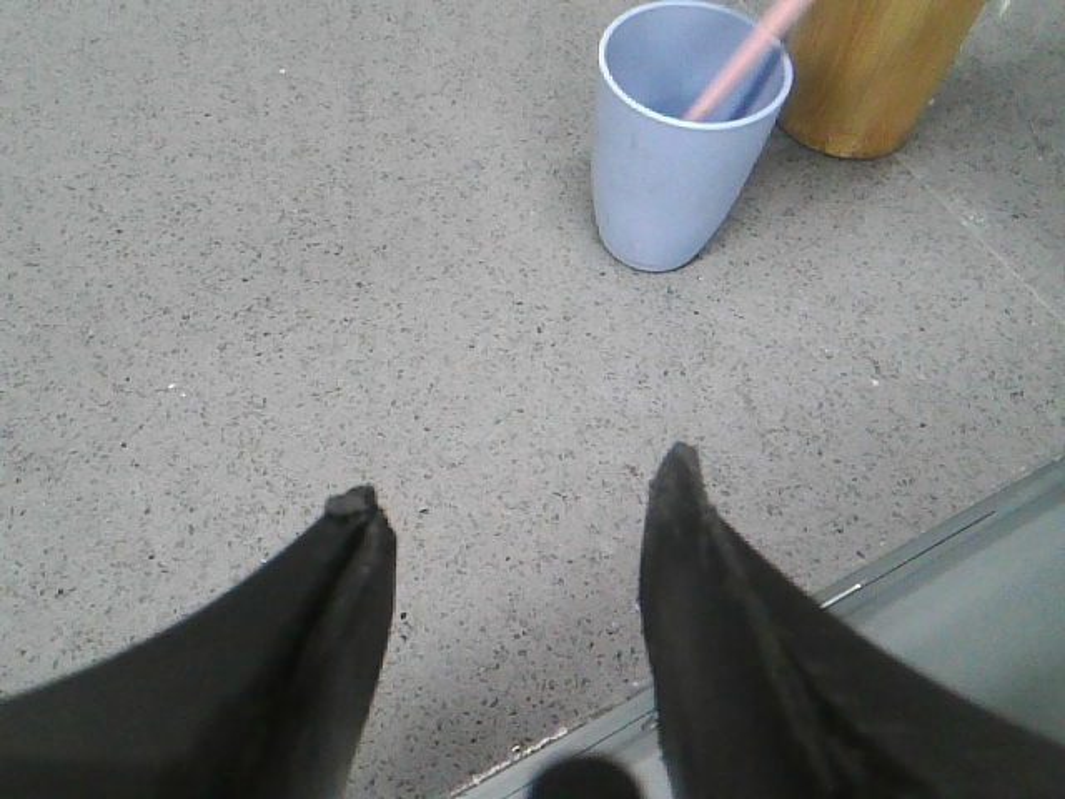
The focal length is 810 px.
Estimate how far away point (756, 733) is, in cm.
8.1
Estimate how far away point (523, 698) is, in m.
0.30
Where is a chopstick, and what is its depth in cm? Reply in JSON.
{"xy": [741, 69], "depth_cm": 34.4}
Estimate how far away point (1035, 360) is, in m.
0.39
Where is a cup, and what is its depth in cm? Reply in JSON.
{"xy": [683, 150], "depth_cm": 32.0}
